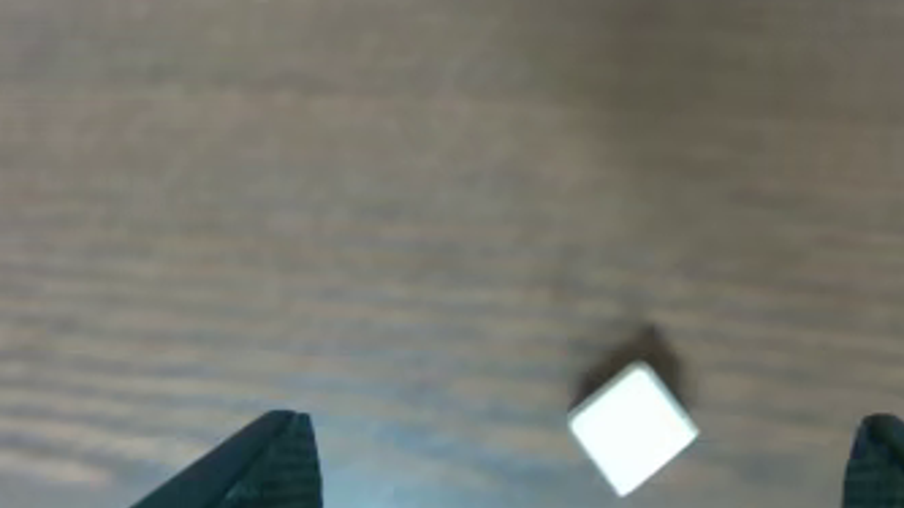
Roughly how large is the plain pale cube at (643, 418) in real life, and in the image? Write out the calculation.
True span ≈ 3.3 cm
Edges: (593, 457), (672, 396)
Apparent span = √((672 − 593)² + (457 − 396)²) = 100 px
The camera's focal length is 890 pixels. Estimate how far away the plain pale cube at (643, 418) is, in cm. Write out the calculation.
Distance = focal length × true span / apparent span = 890 × 3.3 / 100 = 29.4 cm
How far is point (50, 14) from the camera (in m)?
0.343
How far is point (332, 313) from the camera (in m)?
0.323
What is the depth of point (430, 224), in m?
0.332
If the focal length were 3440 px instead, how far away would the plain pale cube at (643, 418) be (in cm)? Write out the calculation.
Distance = focal length × true span / apparent span = 3440 × 3.3 / 100 = 113.5 cm
